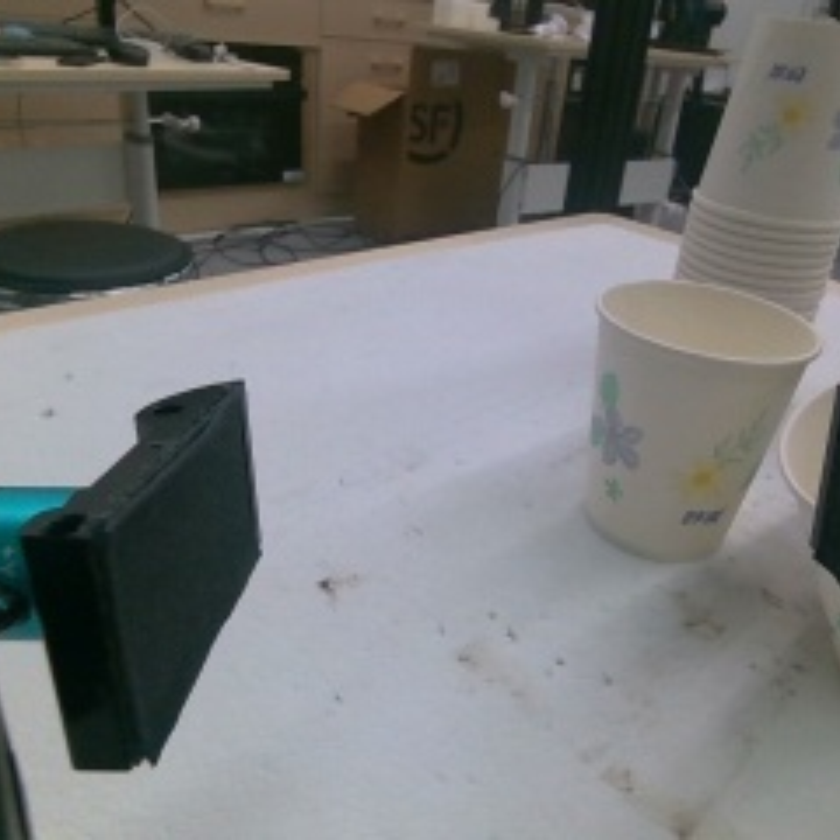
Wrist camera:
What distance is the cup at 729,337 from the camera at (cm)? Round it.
28 cm, roughly.

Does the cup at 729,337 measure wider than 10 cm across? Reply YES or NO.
NO.

